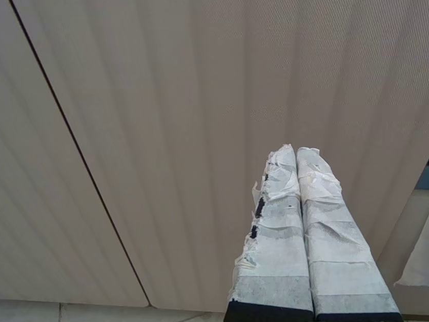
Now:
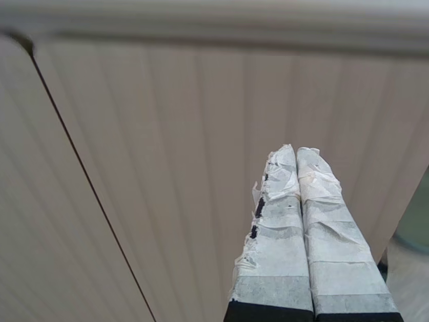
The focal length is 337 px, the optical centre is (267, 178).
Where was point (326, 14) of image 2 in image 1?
out of view
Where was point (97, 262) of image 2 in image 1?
[30, 132]
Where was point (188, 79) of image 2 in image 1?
out of view
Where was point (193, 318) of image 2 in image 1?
[175, 240]
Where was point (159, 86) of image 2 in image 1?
out of view
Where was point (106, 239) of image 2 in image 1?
[34, 79]
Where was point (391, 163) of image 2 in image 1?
out of view
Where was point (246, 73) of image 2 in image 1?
out of view
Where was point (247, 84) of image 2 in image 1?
out of view
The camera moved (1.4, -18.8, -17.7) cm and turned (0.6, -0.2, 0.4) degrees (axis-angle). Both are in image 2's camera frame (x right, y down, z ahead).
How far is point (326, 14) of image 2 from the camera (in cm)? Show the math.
Same point in image 1: out of view, so can't triangulate
Depth ≈ 27.9 cm
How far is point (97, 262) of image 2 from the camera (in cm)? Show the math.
Same point in image 1: (30, 132)
Lens distortion: small
Without the rotation = (30, 132) rotated by (-0.6, 0.2, -0.4) degrees = (32, 137)
Parallax in y = 137 - 262 = -125 px
Pixels from centre = 137 - 178 = -41 px
Depth = (focal length × move down - pixels from centre × move ahead) / parallax = (337 × (-18.8) - (-41) × (-17.7)) / (-125) = (-6335.6 - 725.7) / (-125) = -7061.3 / (-125) = 56.5 cm
